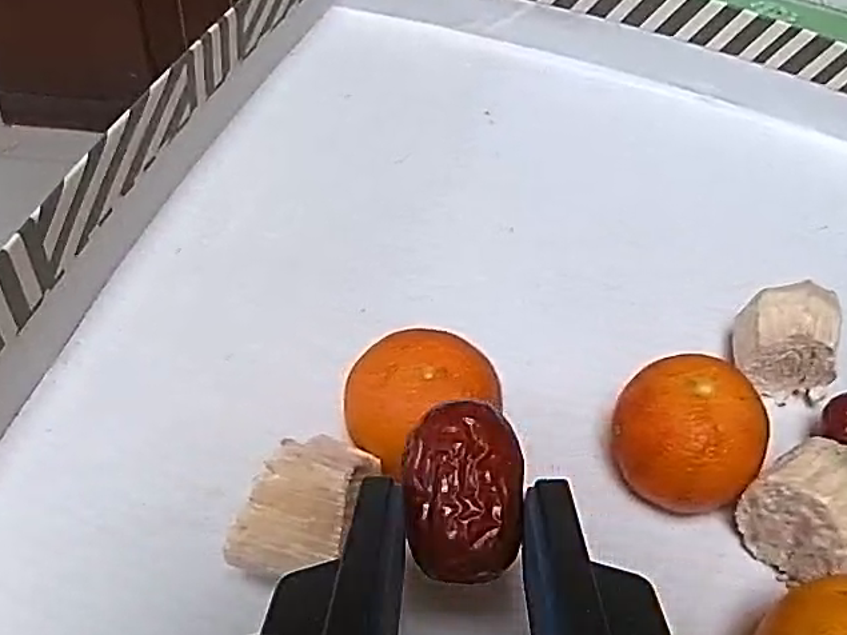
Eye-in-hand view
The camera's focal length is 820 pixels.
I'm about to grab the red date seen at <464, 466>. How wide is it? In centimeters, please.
In reality, the red date seen at <464, 466> is 1.7 cm wide.
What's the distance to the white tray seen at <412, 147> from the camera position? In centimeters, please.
Relative to the camera, the white tray seen at <412, 147> sits at a depth of 23.9 cm.
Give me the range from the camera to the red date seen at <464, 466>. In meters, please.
In camera coordinates, the red date seen at <464, 466> has a depth of 0.121 m.
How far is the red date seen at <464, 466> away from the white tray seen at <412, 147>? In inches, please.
The red date seen at <464, 466> and the white tray seen at <412, 147> are 5.5 in apart.
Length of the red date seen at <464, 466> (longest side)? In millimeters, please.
In real life, the red date seen at <464, 466> is about 28 mm long.
